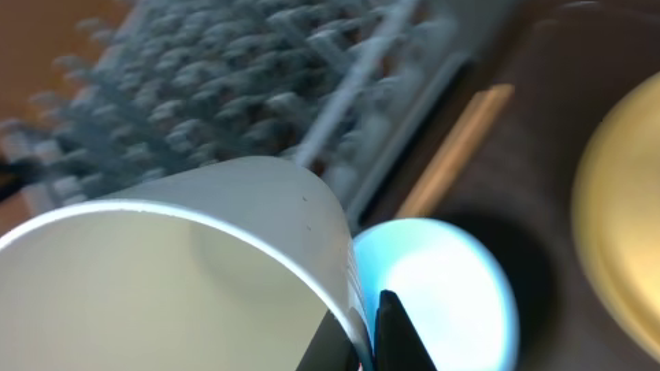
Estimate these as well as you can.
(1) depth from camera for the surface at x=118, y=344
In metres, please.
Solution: 0.116m.
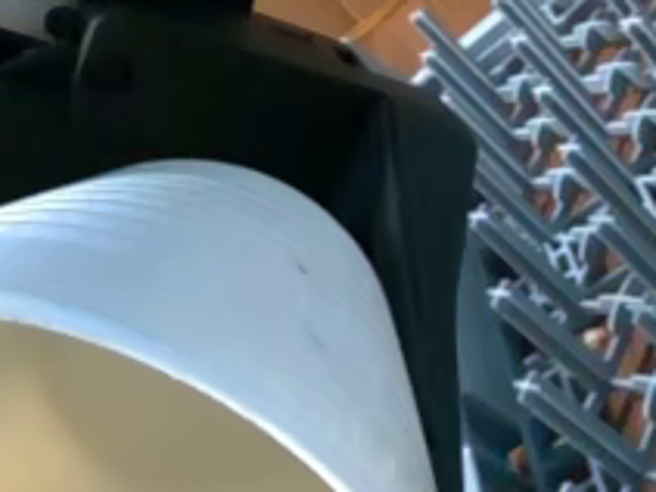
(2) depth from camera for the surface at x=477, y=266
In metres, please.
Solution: 0.535m.
